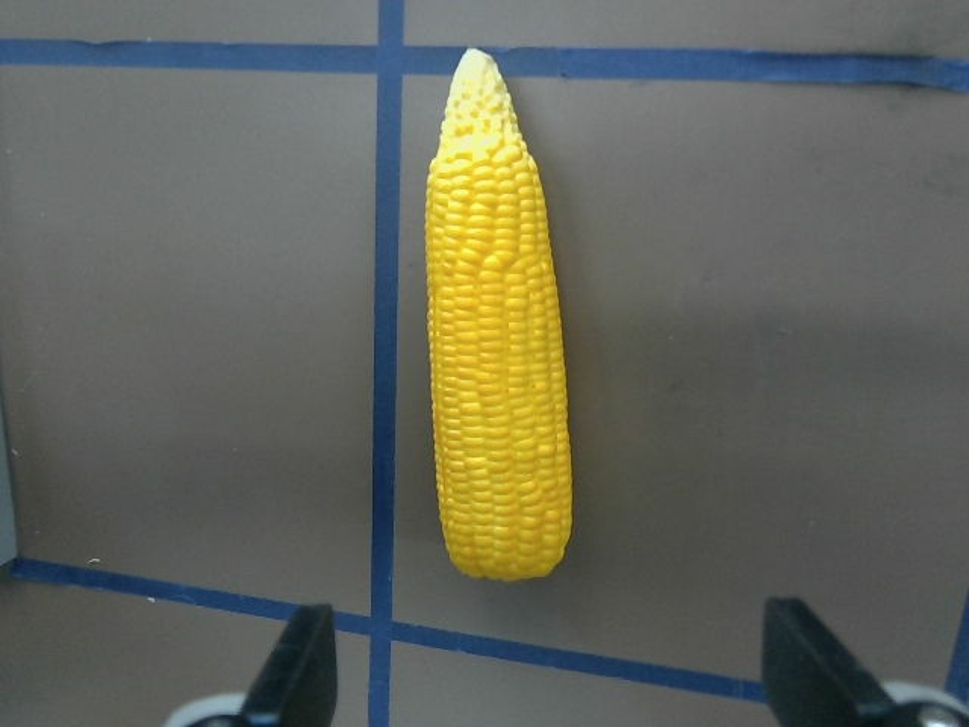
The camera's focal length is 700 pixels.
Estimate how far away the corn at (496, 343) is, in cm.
24.0
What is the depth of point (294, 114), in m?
0.271
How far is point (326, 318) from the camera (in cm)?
28.7
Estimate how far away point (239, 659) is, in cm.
33.5
